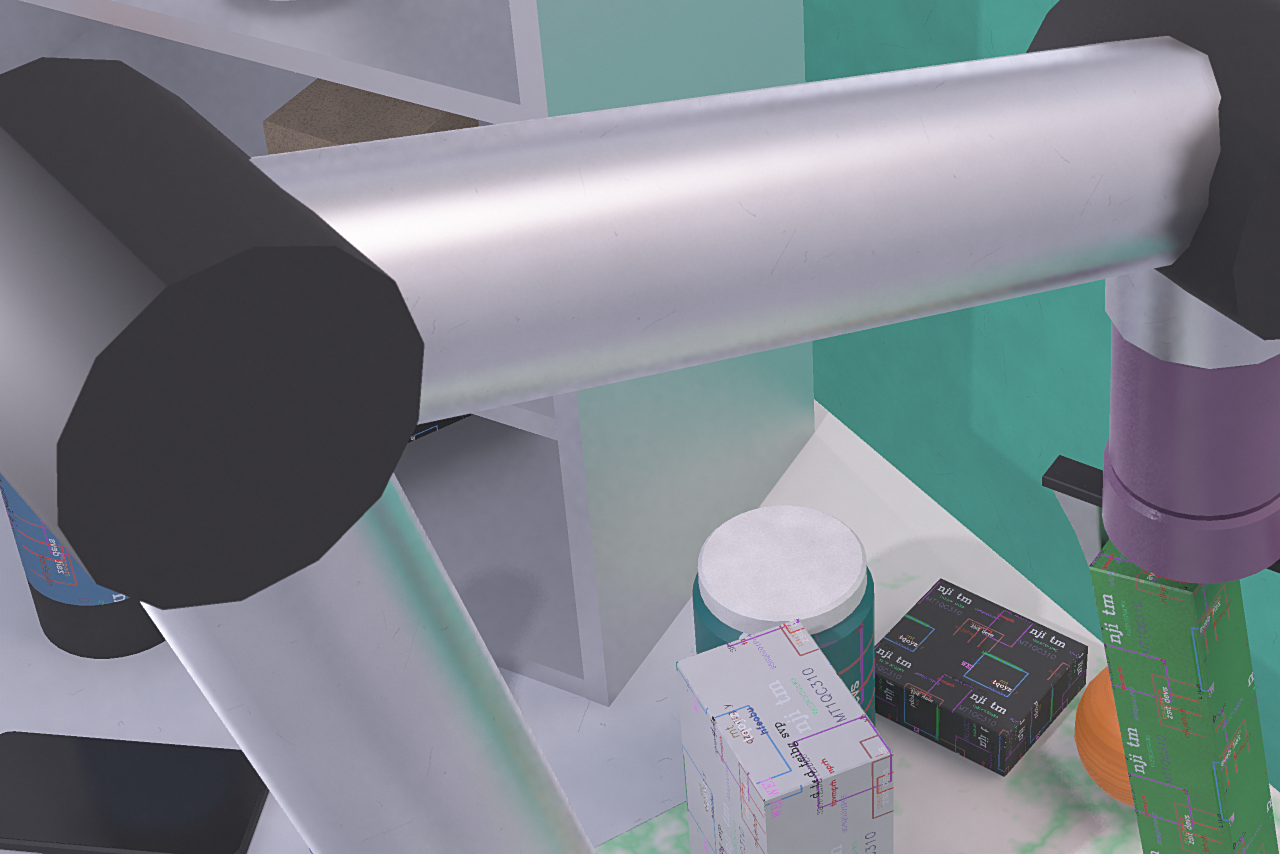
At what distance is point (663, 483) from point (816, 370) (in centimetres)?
66.1

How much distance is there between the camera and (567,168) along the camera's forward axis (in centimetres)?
68.2

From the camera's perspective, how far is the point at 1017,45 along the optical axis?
1575 millimetres

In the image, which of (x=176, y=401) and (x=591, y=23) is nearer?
(x=176, y=401)

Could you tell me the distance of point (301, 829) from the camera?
2.525 ft

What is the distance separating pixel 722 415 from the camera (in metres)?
1.370

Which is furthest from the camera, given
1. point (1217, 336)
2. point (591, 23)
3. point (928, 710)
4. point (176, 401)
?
point (928, 710)

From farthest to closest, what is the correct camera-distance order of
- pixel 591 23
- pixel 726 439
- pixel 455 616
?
pixel 726 439, pixel 591 23, pixel 455 616

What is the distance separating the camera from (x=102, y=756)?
52.25 inches

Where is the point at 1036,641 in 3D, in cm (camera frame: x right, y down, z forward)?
(20.1, 10.9, 131.9)

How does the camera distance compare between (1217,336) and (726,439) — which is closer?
(1217,336)

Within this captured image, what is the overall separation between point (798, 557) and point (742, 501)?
0.223m

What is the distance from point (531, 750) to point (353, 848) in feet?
0.208

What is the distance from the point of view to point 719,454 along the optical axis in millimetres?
1381

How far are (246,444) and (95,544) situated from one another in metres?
0.042

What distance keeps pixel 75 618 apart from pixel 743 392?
375mm

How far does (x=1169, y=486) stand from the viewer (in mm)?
945

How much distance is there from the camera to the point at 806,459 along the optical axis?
148.3 cm

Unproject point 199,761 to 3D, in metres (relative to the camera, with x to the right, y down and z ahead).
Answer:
(-0.224, 0.170, 1.320)

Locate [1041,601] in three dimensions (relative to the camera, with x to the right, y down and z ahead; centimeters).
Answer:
(21.4, 9.3, 138.2)

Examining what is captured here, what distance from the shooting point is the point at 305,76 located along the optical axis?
1474 millimetres

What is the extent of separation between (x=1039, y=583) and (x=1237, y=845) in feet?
2.402
